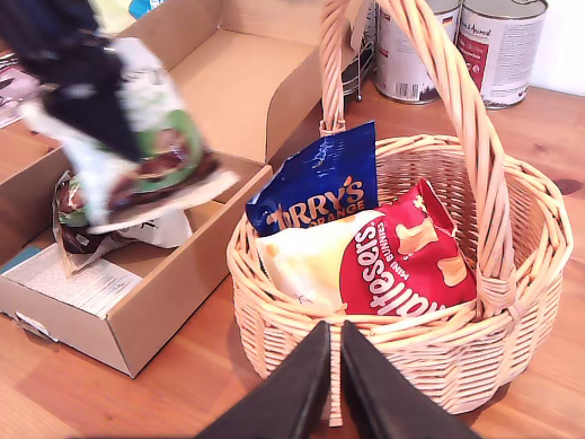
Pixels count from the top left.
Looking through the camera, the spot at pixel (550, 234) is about 29.1cm away.
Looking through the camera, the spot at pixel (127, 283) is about 44.5cm away.
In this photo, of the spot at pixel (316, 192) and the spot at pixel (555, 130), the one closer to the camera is the spot at pixel (316, 192).
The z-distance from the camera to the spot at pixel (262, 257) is 30.2cm.
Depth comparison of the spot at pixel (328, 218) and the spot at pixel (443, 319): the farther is the spot at pixel (328, 218).
